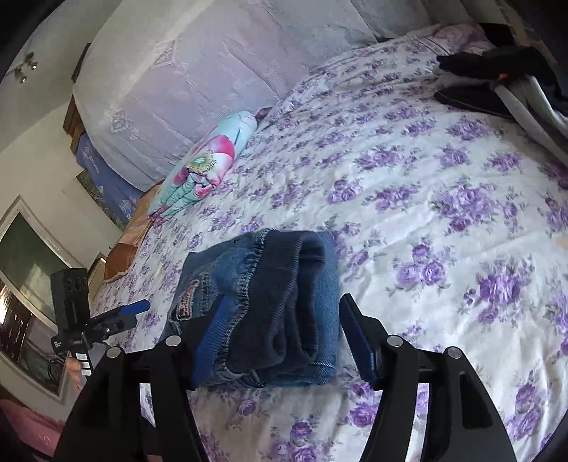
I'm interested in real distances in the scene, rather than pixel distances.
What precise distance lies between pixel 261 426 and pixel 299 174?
360 mm

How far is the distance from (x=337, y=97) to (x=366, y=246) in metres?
0.524

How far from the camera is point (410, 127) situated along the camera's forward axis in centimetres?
28.2

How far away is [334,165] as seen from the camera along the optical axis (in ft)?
1.026

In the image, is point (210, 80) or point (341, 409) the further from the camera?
point (210, 80)

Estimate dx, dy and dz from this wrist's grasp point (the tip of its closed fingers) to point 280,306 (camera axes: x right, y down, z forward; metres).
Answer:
(-0.004, 0.008, 0.016)

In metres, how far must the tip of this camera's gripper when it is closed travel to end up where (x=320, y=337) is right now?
0.043

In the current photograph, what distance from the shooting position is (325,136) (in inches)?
15.84

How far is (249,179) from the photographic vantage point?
1.640 ft

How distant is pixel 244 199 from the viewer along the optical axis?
454 millimetres

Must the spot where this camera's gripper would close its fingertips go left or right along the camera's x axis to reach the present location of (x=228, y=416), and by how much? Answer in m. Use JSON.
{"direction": "left", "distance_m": 0.055}

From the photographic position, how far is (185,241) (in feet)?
1.623

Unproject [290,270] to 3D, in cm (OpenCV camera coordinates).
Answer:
(0.4, 2.1, 15.6)

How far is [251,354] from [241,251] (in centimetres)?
9.3

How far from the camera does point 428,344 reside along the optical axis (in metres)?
0.119

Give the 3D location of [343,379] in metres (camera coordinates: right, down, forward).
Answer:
(0.043, 0.099, 0.131)

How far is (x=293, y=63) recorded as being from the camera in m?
0.596

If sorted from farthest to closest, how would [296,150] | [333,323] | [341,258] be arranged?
[296,150], [341,258], [333,323]

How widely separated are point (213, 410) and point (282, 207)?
0.295 meters

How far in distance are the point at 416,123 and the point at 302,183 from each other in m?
0.230

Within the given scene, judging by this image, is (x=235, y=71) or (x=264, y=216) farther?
(x=235, y=71)

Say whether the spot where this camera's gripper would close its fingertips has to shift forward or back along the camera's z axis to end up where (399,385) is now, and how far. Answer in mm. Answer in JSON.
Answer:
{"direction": "back", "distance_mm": 80}

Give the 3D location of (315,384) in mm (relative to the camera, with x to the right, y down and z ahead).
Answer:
(23, 110, 141)

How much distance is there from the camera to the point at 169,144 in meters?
0.923

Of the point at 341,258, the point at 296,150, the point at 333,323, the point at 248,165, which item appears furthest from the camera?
the point at 248,165

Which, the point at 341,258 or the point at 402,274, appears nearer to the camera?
the point at 402,274

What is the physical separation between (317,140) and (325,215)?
8.70 inches
